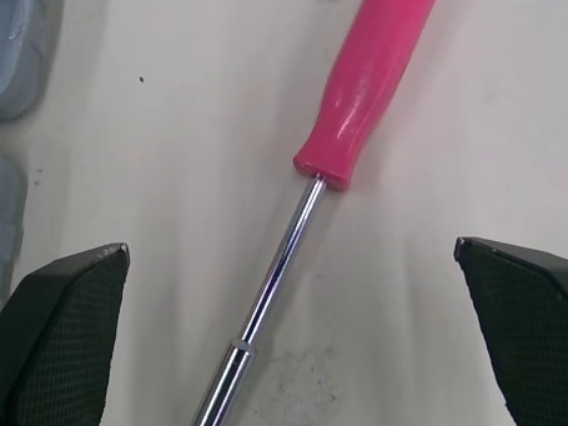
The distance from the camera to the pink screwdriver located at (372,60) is 0.153 m.
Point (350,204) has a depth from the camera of 0.159 m.
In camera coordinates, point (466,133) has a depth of 0.160 m.
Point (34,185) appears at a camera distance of 0.172 m.
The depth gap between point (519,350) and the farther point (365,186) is 0.075 m.
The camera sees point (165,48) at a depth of 0.179 m.
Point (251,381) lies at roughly 0.151 m from the camera.
